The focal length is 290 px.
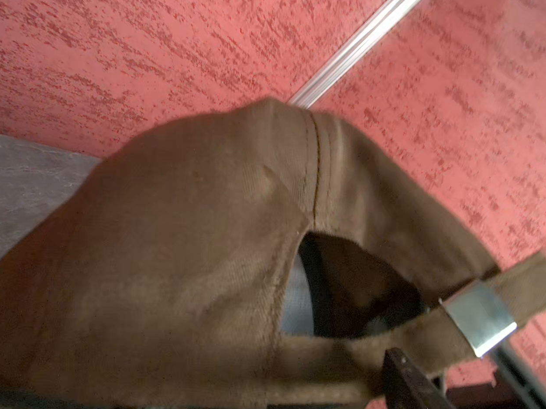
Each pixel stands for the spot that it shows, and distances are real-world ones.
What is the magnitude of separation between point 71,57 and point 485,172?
691mm

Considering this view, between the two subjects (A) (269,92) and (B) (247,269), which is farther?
(A) (269,92)

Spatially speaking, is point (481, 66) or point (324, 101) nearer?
point (481, 66)

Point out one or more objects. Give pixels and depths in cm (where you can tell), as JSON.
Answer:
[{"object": "strap", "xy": [359, 356]}, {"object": "silver buckle", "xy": [477, 317], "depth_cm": 10.5}, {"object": "brown cap", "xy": [182, 255]}]

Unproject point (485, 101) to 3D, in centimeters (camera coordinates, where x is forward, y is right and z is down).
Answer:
(53.8, 39.9, -18.2)

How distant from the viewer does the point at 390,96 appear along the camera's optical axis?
24.69 inches

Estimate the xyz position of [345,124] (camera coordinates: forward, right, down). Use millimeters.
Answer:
(131, 33, -34)

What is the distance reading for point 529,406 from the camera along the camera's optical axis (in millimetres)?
116

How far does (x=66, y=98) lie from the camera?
45.5 centimetres

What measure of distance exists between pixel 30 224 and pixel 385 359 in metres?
0.477

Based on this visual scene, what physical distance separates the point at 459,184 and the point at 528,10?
1.054 feet

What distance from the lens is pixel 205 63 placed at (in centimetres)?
52.1

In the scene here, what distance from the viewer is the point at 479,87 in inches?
21.48

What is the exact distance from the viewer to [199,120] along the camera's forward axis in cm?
11.2

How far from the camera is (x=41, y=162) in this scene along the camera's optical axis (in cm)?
47.1

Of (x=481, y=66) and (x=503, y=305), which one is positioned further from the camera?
(x=481, y=66)

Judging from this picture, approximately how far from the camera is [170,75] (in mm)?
504

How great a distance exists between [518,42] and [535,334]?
18.90 inches
